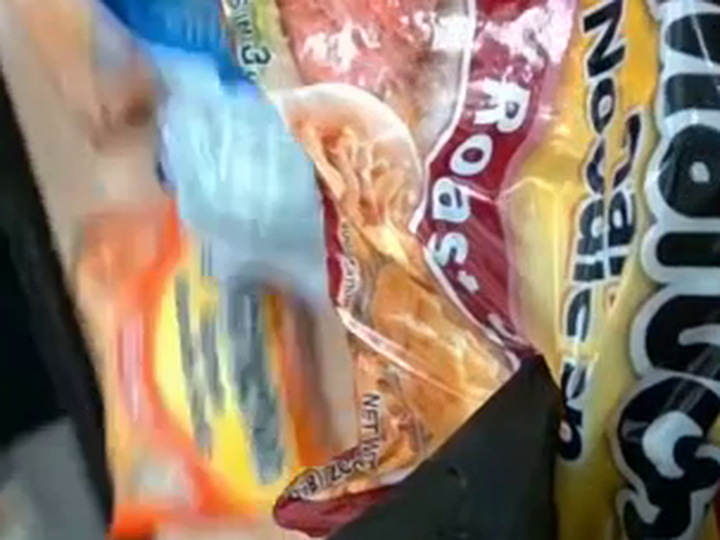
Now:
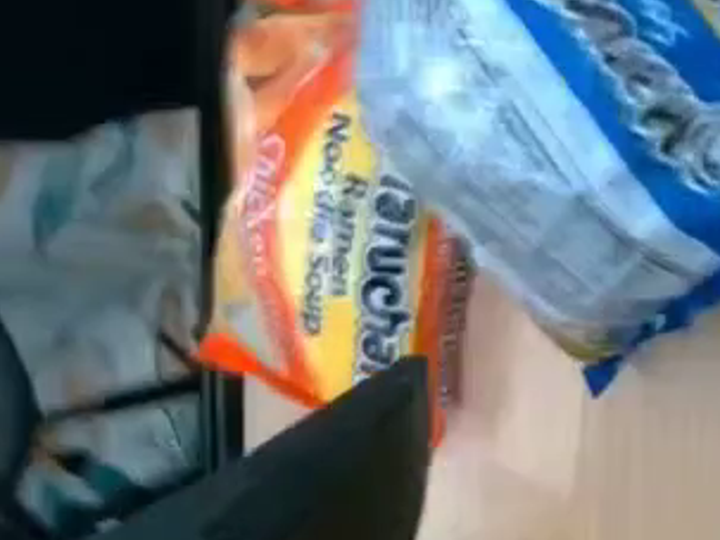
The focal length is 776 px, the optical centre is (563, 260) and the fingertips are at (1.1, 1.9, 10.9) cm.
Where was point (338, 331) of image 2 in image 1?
[230, 442]
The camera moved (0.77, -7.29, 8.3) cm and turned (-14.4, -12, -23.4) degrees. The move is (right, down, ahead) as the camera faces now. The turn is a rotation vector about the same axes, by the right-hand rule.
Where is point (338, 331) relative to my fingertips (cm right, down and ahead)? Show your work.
Same point in image 1: (230, 442)
Lens distortion: small
With the camera's turn undone = (230, 442) rotated by (14.4, 12, 23.4) degrees = (404, 139)
Shift in y = 139 - 331 = -192 px
Pixels from centre = 139 - 260 = -121 px
Depth = (focal length * move down - pixels from centre * move ahead) / shift = (776 * (-7.29) - (-121) * 8.3) / (-192) = (-5657.04 - (-1004.3)) / (-192) = -4652.74 / (-192) = 24.2 cm
Right of the camera = (x - centre x) * depth / focal length = (338 - 563) * 24.2 / 776 = -7.0 cm
Down from the camera = (y - centre y) * depth / focal length = (331 - 260) * 24.2 / 776 = 2.2 cm
From the fingertips = (right, down, depth) - fingertips = (-7.0, 2.2, 24.2) - (1.1, 1.9, 10.9) = (-8.1, 0.3, 13.3) cm
Would the fingertips close on that exact spot? no
